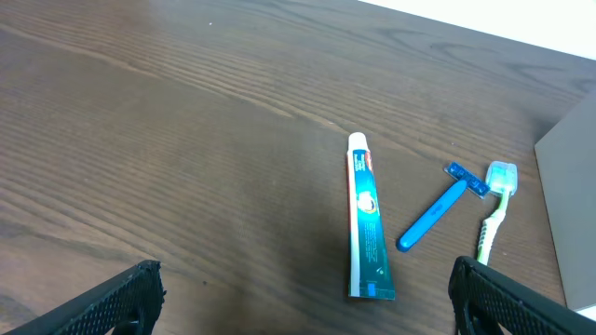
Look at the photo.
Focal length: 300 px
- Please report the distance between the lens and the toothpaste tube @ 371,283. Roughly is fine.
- 0.21 metres
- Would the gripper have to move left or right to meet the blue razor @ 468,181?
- right
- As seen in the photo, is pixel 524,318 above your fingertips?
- no
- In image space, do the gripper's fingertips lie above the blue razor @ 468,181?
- no
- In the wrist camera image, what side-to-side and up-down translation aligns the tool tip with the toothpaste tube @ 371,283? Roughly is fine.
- 0.05 metres to the right and 0.09 metres down
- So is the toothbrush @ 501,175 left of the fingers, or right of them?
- right
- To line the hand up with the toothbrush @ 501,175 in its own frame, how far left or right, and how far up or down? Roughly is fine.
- 0.19 metres to the right and 0.06 metres down
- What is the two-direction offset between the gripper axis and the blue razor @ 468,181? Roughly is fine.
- 0.16 metres to the right and 0.06 metres down
